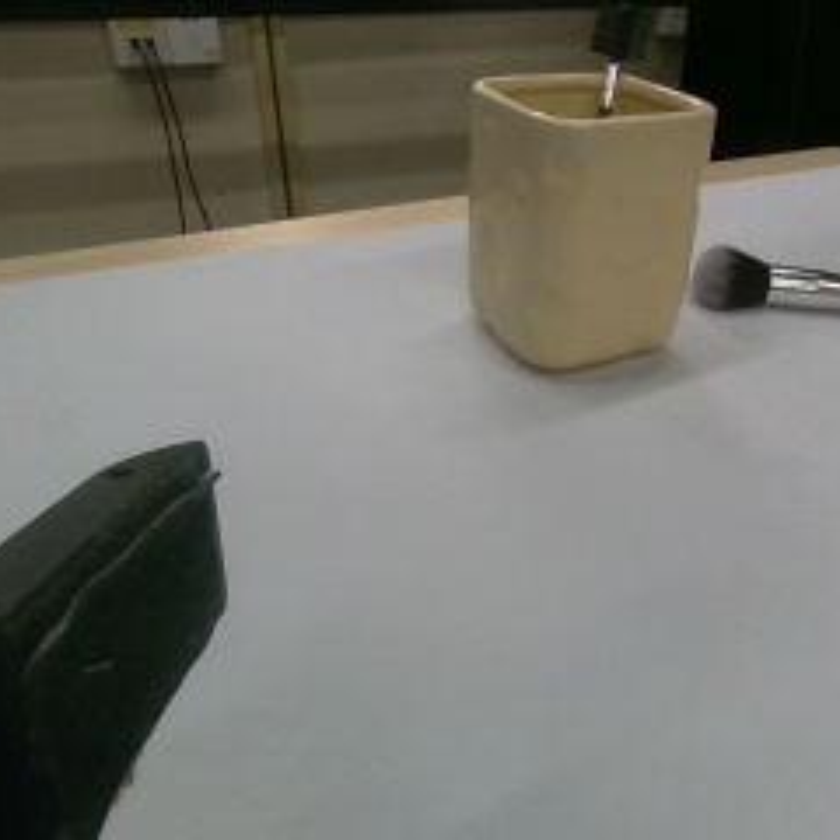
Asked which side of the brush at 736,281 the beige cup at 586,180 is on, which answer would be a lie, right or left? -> right
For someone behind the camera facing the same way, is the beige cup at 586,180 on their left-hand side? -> no
